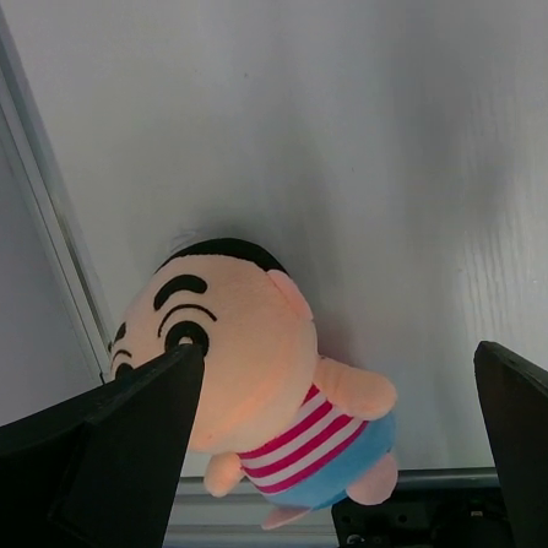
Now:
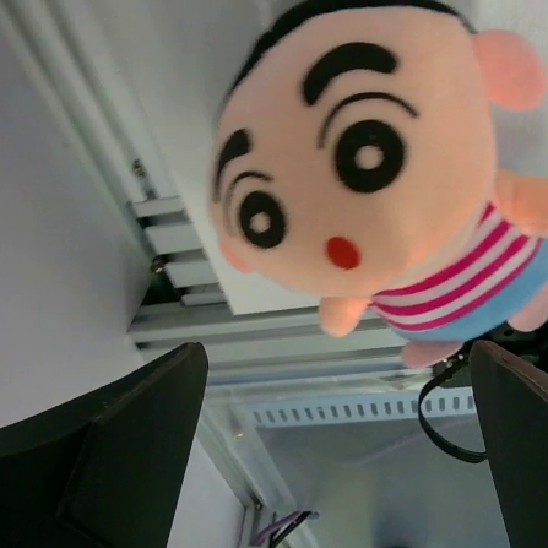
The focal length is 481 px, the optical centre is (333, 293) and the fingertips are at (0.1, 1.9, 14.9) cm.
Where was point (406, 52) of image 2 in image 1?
[211, 281]
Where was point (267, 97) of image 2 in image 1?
[139, 304]
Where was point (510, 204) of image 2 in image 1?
[332, 389]
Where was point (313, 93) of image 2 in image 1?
[159, 303]
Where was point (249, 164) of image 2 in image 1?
[122, 345]
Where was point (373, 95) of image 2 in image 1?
[190, 305]
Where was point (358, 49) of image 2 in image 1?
[186, 278]
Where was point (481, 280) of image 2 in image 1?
[310, 449]
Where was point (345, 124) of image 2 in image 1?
[172, 323]
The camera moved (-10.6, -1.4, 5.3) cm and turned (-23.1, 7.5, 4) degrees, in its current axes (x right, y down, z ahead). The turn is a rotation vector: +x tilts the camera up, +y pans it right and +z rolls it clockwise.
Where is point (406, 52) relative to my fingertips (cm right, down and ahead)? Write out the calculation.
Match in image 1: (211, 281)
Lens distortion: small
Without the rotation = (211, 281) rotated by (23.1, -7.5, -4) degrees = (117, 81)
Disparity in x = 117 - 406 = -289 px
Pixels from centre = 117 - 333 = -216 px
Depth = (focal length × move right - pixels from centre × move ahead) / disparity = (481 × (-10.6) - (-216) × 5.3) / (-289) = (-5098.6 - (-1144.8)) / (-289) = -3953.8 / (-289) = 13.7 cm
Right of the camera = (x - centre x) × depth / focal length = (406 - 333) × 13.7 / 481 = 2.1 cm
Down from the camera = (y - centre y) × depth / focal length = (52 - 293) × 13.7 / 481 = -6.9 cm
Offset = (right, down, depth) - fingertips = (2.1, -6.9, 13.7) - (0.1, 1.9, 14.9) = (2.0, -8.8, -1.2) cm
If I closed now, would that point be between the fingertips? no
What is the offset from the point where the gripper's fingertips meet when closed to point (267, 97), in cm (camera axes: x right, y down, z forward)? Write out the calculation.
Match in image 1: (139, 304)
Lens distortion: small
Without the rotation = (139, 304) rotated by (23.1, -7.5, -4) degrees = (37, 113)
Disparity in x = 37 - 267 = -230 px
Pixels from centre = 37 - 333 = -296 px
Depth = (focal length × move right - pixels from centre × move ahead) / disparity = (481 × (-10.6) - (-296) × 5.3) / (-230) = (-5098.6 - (-1568.8)) / (-230) = -3529.8 / (-230) = 15.3 cm
Right of the camera = (x - centre x) × depth / focal length = (267 - 333) × 15.3 / 481 = -2.1 cm
Down from the camera = (y - centre y) × depth / focal length = (97 - 293) × 15.3 / 481 = -6.2 cm
Offset = (right, down, depth) - fingertips = (-2.1, -6.2, 15.3) - (0.1, 1.9, 14.9) = (-2.2, -8.1, 0.4) cm
If I closed now, would that point be between the fingertips? no
